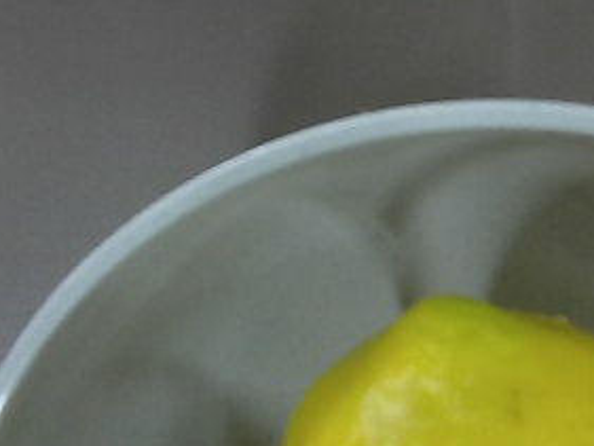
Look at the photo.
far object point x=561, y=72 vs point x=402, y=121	Point x=561, y=72.
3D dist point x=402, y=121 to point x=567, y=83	4 centimeters.
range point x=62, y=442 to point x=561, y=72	11 centimeters.
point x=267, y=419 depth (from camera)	20 centimeters.
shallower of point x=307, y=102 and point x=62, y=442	Point x=62, y=442.
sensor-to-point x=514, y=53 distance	18 centimeters.
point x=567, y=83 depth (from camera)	18 centimeters.
